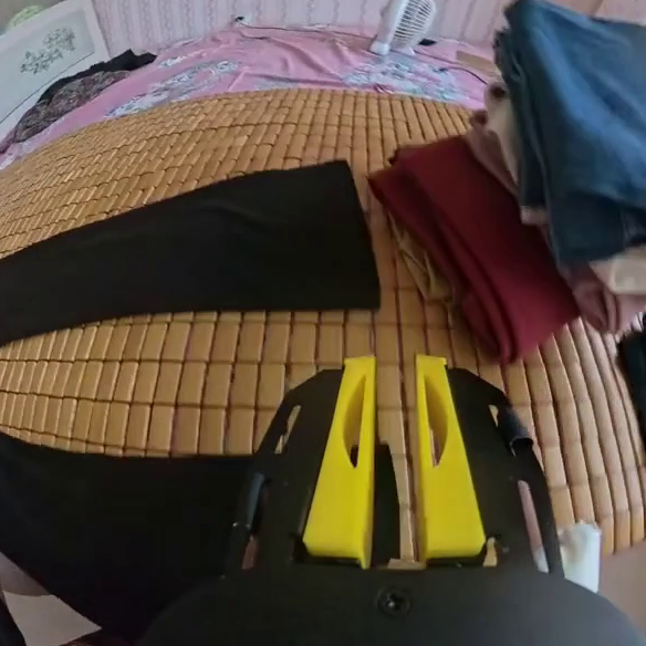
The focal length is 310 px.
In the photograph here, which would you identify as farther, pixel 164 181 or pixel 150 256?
pixel 164 181

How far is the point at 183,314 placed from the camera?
13.38 inches

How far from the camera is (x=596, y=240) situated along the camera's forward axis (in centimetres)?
17.5

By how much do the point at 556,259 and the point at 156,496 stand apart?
407 mm

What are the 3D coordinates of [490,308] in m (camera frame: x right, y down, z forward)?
(0.151, -0.016, 0.254)

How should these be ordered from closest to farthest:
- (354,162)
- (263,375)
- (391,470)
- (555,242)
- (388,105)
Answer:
(555,242)
(391,470)
(263,375)
(354,162)
(388,105)

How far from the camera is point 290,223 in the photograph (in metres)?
0.396

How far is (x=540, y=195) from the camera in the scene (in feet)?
0.657

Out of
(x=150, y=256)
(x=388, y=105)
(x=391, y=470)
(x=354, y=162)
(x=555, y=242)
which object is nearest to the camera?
(x=555, y=242)

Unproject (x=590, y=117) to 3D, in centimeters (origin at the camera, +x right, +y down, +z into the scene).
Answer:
(17.7, -15.9, 14.0)

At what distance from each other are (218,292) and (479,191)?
298 mm

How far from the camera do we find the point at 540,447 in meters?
0.238

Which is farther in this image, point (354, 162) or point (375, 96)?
point (375, 96)

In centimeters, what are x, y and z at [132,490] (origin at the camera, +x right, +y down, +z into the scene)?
(-18.7, 14.5, 24.1)

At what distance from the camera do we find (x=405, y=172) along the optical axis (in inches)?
12.90

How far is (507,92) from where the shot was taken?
22.9cm

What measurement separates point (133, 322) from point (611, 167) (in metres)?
0.470

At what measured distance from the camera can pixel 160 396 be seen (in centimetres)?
29.3

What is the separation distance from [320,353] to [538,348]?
0.244 meters

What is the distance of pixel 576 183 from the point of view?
146 mm

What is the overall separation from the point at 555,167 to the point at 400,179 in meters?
0.205

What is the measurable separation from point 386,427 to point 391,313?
0.400 ft

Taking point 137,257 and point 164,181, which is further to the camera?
point 164,181
